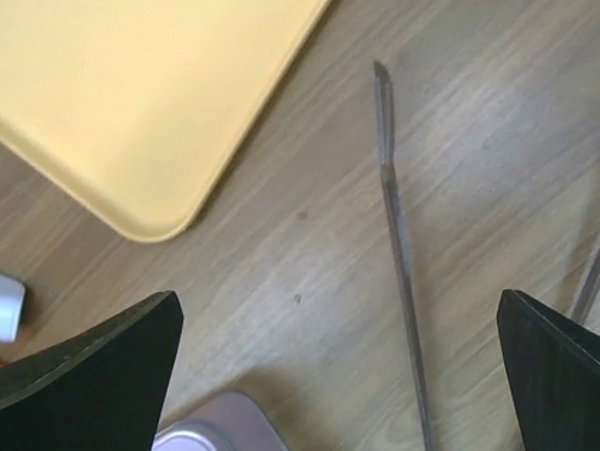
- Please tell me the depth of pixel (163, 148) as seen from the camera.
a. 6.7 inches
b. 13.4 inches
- b
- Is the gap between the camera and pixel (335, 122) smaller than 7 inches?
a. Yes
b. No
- b
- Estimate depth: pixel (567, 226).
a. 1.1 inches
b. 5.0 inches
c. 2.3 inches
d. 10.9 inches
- d
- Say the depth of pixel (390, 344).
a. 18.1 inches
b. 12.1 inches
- b
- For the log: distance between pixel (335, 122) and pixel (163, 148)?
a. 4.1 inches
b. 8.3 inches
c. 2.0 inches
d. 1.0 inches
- a
